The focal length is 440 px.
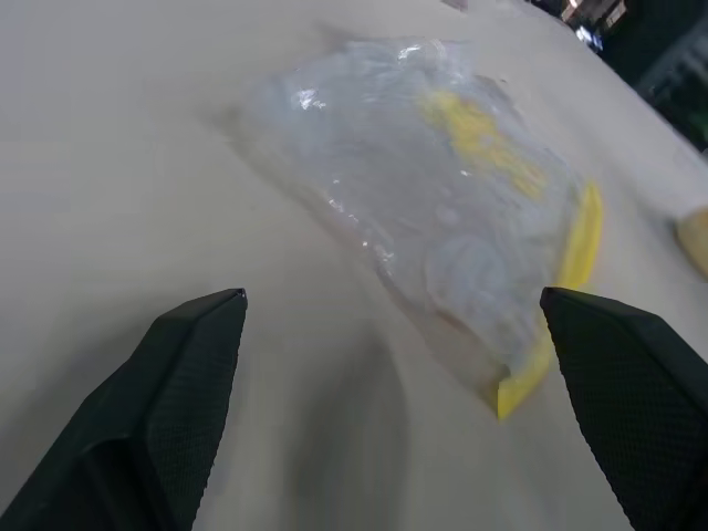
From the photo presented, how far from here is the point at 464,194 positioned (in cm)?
20.1

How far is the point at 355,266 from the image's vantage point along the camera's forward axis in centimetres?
14.9

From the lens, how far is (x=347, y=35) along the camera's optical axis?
25.3cm

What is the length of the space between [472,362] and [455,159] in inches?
4.38

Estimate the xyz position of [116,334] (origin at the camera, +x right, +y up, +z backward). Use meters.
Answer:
(-0.053, -0.014, -0.099)

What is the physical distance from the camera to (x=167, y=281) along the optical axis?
4.40 inches

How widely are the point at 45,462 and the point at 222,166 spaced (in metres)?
0.109

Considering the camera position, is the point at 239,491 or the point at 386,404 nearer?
the point at 239,491

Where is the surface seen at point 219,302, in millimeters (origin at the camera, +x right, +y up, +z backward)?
(-26, -6, -87)

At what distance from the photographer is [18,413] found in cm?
8.1

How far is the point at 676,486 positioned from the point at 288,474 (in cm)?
7.2

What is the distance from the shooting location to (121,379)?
0.064 meters

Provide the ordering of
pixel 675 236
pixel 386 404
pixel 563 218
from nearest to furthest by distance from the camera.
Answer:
pixel 386 404, pixel 563 218, pixel 675 236

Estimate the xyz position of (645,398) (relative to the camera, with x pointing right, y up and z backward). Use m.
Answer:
(0.045, -0.020, -0.067)

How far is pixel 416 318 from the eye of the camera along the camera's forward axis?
0.484ft

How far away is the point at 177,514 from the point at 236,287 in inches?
2.52

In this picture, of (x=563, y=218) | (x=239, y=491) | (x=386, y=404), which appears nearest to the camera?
(x=239, y=491)

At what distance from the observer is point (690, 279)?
0.299 metres

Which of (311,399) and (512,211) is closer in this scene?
(311,399)

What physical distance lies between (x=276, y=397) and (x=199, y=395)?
3.6 cm

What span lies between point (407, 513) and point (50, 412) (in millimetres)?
81

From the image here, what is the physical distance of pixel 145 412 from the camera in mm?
58
